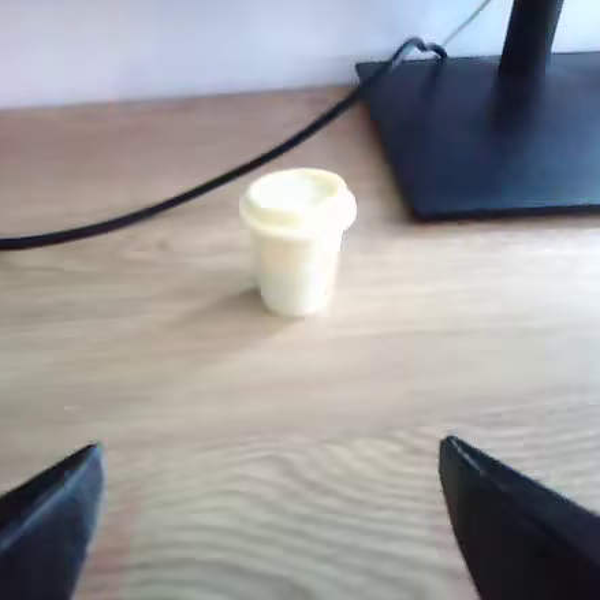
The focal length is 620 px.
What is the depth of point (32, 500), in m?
0.10
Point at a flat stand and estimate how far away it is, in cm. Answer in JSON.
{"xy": [540, 126], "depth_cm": 30.1}
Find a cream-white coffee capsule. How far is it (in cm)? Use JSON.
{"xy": [298, 241], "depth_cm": 18.6}
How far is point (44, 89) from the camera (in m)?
0.37
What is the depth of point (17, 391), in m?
0.19
